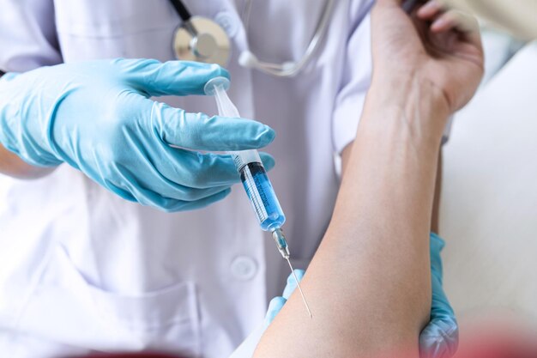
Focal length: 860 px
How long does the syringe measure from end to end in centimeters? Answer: 15.8 cm
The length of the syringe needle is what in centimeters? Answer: 4.2 cm
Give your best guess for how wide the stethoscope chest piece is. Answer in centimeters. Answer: 4.1 cm
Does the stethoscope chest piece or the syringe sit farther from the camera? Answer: the stethoscope chest piece
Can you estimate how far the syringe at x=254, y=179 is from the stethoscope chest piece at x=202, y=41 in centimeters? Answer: 13.8 cm
